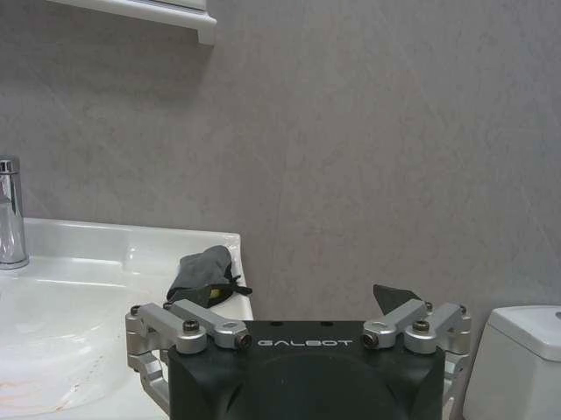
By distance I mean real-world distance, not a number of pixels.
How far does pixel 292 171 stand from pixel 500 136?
19.75 inches

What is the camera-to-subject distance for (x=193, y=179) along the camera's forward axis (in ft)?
2.292

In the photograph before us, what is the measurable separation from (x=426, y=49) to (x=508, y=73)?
0.697 feet

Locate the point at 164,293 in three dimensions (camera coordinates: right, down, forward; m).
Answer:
(-0.193, 0.140, 0.591)

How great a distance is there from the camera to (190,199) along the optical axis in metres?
0.707

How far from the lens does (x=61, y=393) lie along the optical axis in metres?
0.474

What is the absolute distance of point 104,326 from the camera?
1.873 ft

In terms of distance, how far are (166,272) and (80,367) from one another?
0.203m

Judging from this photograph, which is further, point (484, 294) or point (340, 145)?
point (484, 294)

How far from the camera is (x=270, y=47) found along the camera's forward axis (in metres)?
0.660

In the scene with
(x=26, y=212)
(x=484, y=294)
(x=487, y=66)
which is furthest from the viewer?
(x=484, y=294)

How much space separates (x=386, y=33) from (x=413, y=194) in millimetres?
352

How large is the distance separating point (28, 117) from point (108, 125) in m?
0.134

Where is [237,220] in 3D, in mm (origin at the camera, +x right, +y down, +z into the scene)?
(-81, 17, 739)

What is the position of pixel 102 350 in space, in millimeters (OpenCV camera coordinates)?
(-275, 218, 537)

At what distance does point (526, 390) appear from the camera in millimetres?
788

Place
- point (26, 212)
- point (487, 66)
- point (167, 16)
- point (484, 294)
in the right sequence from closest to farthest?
point (167, 16) < point (26, 212) < point (487, 66) < point (484, 294)

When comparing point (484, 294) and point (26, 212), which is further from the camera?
point (484, 294)

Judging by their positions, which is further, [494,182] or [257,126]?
[494,182]

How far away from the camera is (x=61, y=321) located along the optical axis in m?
0.561

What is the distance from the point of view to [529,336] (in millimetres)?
782

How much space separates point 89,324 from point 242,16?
0.614 m

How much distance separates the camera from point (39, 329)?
55.2 cm
